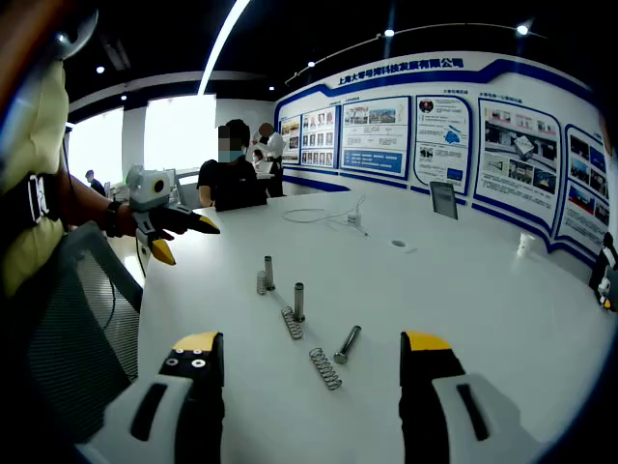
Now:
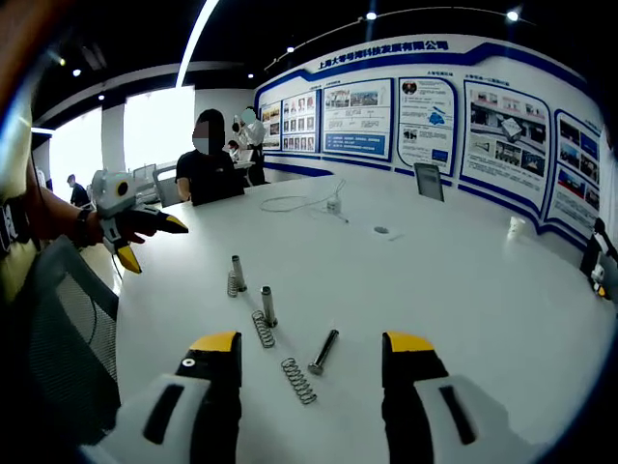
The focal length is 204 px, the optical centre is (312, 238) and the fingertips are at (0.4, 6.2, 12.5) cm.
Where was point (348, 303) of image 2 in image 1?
[368, 304]
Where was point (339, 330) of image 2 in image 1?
[361, 326]
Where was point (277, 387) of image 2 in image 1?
[305, 374]
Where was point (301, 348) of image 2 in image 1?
[327, 341]
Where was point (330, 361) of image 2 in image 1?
[353, 353]
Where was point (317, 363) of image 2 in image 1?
[342, 353]
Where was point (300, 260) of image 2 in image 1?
[324, 266]
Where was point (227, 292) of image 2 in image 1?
[256, 290]
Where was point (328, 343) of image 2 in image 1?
[352, 337]
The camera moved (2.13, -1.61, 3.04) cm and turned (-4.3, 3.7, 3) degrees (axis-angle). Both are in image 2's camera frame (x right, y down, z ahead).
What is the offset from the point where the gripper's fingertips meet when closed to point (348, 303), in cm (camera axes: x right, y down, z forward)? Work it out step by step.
Same point in image 1: (368, 304)
Lens distortion: too large to triangulate
Depth by eye ≈ 27.4 cm
Right of the camera ≈ 5.0 cm
Down from the camera ≈ 9.0 cm
From the fingertips = (right, down, depth) − fingertips = (5.0, 9.0, 27.4) − (0.4, 6.2, 12.5) = (4.6, 2.8, 14.9) cm
Would closing now pinch that exact spot? no
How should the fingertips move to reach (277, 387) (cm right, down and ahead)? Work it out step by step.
Same point in image 1: (305, 374)
Lens distortion: too large to triangulate
Depth by eye ≈ 16.0 cm
Right of the camera ≈ -3.4 cm
Down from the camera ≈ 14.6 cm
From the fingertips = (right, down, depth) − fingertips = (-3.4, 14.6, 16.0) − (0.4, 6.2, 12.5) = (-3.8, 8.4, 3.5) cm
Would closing now pinch that exact spot? no
